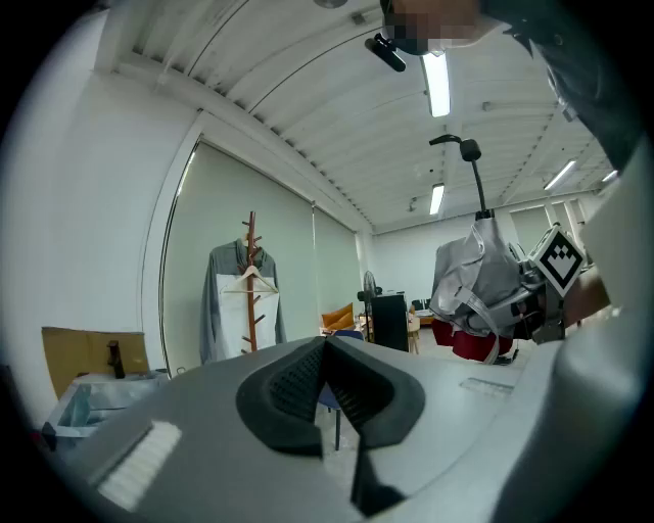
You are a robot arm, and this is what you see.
What is the true 3D distance from the point at (262, 303) to the point at (235, 164) in centimetres? Number only.
140

Let me know the depth of the coat rack. Report lengths in centimetres. Number only.
84

Please compare the point at (371, 211) and the point at (323, 383) and say which is nearer to the camera.
point at (323, 383)

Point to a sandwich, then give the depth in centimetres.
Sandwich not found

